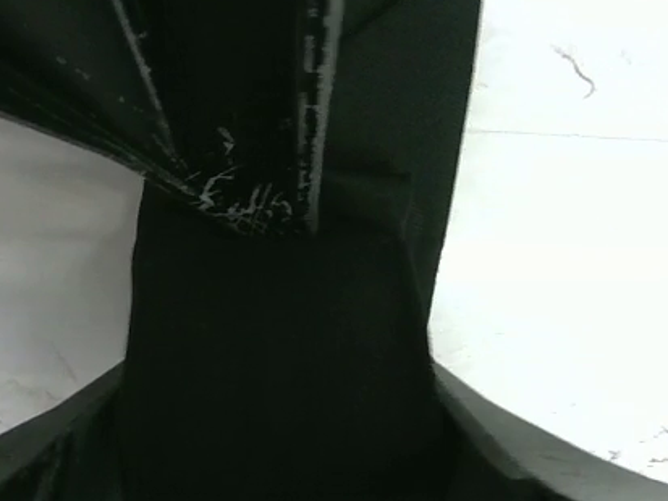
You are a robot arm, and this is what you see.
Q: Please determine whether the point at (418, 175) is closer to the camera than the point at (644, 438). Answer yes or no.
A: Yes
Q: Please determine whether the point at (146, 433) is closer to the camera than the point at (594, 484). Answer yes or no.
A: No
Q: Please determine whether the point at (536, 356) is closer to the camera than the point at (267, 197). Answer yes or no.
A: No
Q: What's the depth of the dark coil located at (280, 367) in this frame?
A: 114 mm
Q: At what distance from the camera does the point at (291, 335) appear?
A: 116 mm
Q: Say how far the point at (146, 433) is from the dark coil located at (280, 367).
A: 26 mm
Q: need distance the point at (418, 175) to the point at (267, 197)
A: 36 mm
